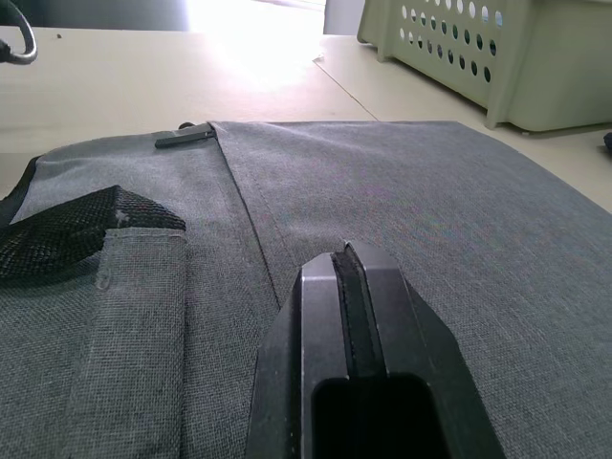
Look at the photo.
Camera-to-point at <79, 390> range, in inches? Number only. 3.1
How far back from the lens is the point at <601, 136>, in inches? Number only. 14.2
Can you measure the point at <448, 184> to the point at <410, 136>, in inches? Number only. 2.5
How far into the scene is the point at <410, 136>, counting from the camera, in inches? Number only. 9.3
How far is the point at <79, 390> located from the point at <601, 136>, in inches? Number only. 18.0
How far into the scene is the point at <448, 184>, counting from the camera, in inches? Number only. 7.2
